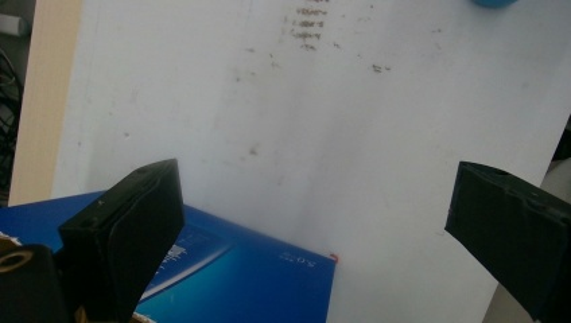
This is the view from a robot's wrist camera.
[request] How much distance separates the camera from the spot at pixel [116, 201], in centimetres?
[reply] 6.9 cm
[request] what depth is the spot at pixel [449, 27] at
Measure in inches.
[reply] 10.0 in
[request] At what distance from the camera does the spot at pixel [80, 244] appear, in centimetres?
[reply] 5.8 cm
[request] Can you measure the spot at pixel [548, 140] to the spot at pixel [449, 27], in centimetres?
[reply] 12.8 cm
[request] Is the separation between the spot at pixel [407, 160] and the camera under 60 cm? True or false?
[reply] true
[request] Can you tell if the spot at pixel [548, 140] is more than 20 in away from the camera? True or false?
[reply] false
